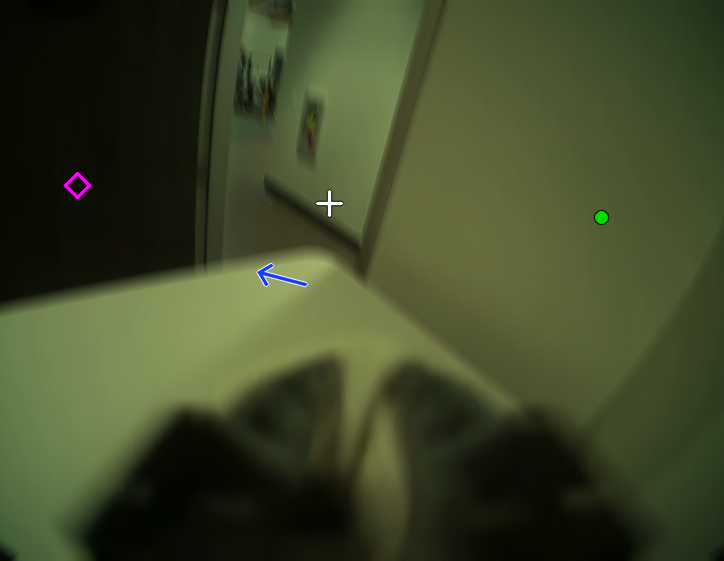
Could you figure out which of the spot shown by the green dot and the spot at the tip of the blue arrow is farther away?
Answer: spot at the tip of the blue arrow
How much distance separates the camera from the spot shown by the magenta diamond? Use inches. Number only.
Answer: 34.7
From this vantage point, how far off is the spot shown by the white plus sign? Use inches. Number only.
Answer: 120.0
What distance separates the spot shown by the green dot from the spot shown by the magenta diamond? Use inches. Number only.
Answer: 51.1
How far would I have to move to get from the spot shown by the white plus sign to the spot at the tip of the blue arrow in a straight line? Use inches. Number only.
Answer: 105.2
